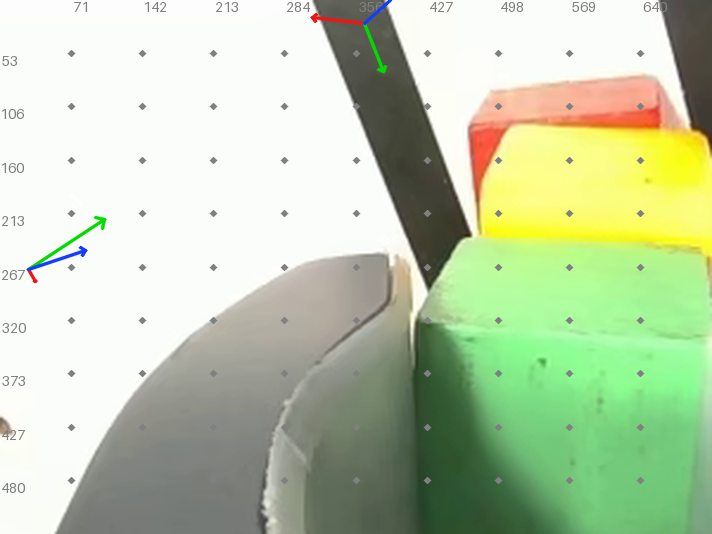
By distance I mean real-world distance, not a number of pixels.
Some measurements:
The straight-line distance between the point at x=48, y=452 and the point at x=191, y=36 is 0.156 metres.
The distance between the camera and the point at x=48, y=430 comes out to 0.318 metres.
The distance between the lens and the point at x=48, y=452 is 0.322 metres.
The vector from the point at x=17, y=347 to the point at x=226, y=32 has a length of 0.131 metres.
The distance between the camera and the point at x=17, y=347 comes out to 0.308 metres.
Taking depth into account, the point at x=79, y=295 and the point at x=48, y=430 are 0.057 metres apart.
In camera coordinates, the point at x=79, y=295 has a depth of 0.293 metres.
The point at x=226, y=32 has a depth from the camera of 0.248 metres.
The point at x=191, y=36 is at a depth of 0.251 metres.
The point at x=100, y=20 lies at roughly 0.257 metres from the camera.
